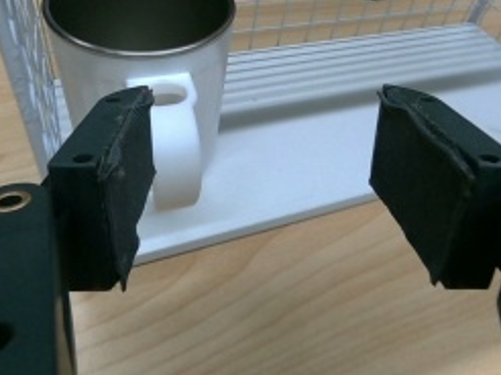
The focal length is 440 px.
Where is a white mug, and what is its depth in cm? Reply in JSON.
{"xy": [137, 13], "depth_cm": 23.8}
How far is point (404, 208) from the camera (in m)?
0.100
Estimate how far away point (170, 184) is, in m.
0.172
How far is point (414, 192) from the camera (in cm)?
9.5
